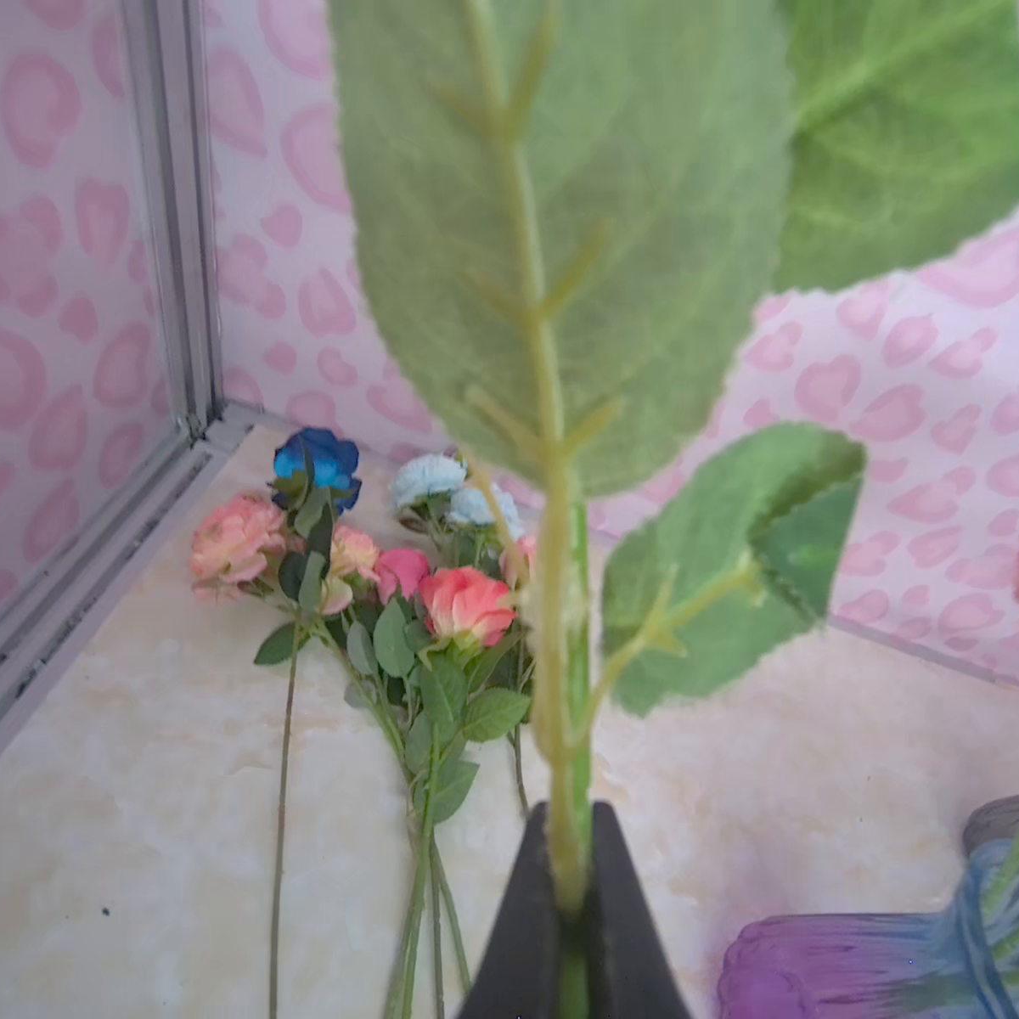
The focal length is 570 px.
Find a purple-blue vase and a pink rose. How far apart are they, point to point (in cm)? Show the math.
Purple-blue vase: pixel (847, 964), depth ≈ 31.3 cm
Pink rose: pixel (468, 599), depth ≈ 43.2 cm
Difference across the image ≈ 28.5 cm
Depth difference = 43.2 - 31.3 = 11.9 cm
Distance = √(difference across the image² + depth difference²) = √(28.5² + 11.9²) = 30.9 cm
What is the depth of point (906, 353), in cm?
50.4
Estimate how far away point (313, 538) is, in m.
0.430
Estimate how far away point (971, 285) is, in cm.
46.3
